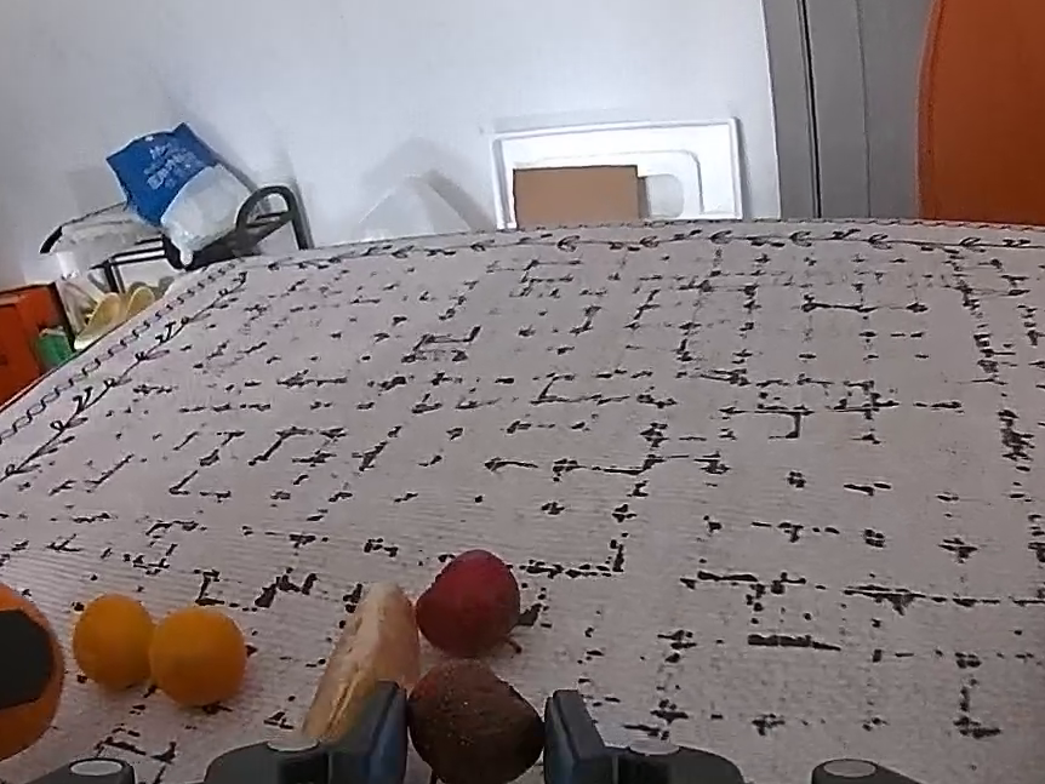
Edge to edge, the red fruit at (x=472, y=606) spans 21 millimeters.
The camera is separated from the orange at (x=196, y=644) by 208 millimeters.
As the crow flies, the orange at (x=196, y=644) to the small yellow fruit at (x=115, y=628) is 30 millimeters.
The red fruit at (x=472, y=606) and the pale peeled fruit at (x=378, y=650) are 32 millimeters apart.
